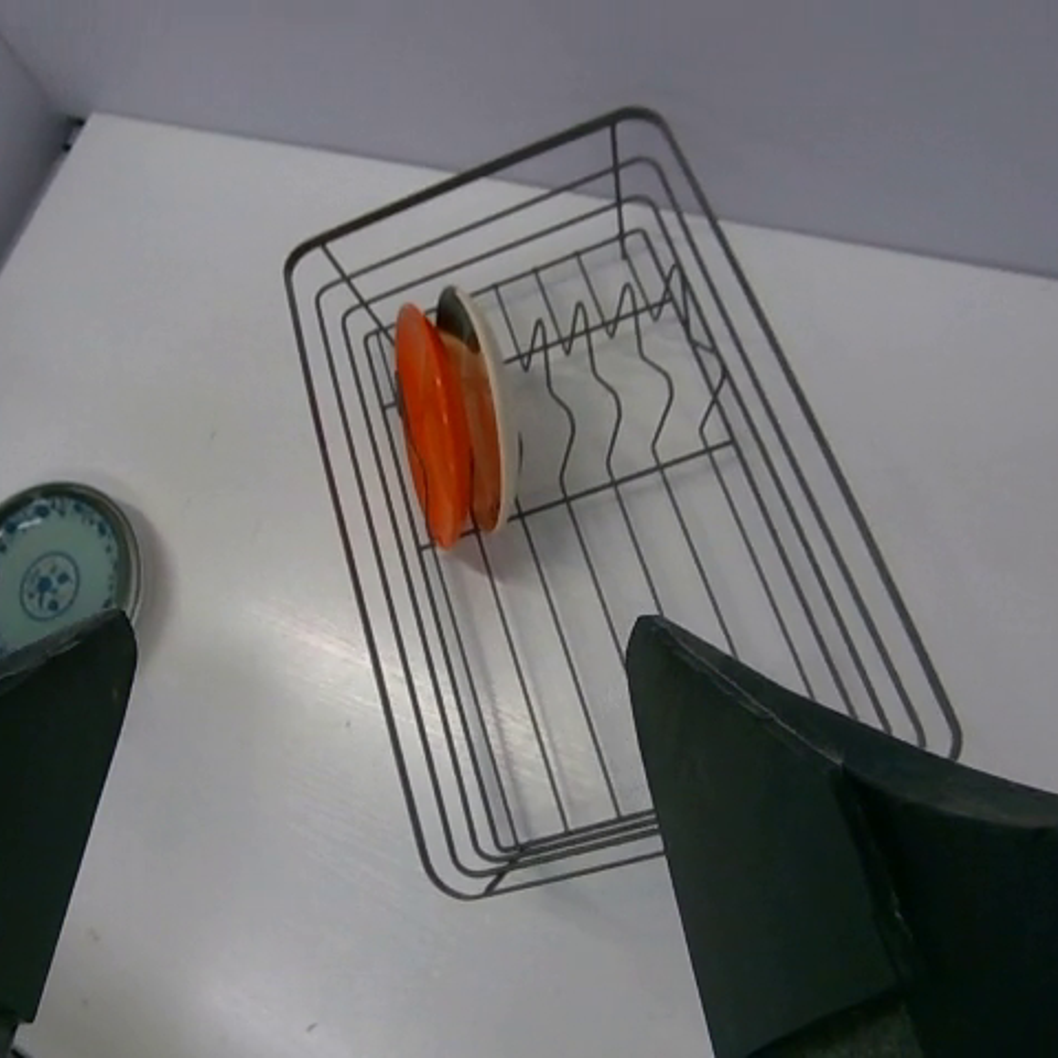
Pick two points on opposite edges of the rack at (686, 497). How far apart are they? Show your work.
Actual span: about 31.5 cm
Edges: (351, 578), (815, 424)
Span in the image = sqrt((815 - 351)^2 + (578 - 424)^2) = 489 px
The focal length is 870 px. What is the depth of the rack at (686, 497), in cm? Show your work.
Distance from the camera = focal length * actual span / span in the image = 870 * 31.5 / 489 = 56.0 cm
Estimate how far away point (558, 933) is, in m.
0.488
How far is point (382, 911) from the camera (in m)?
0.520
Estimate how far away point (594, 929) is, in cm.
48.4
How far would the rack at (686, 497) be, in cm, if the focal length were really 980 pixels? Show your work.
Distance from the camera = focal length * actual span / span in the image = 980 * 31.5 / 489 = 63.1 cm
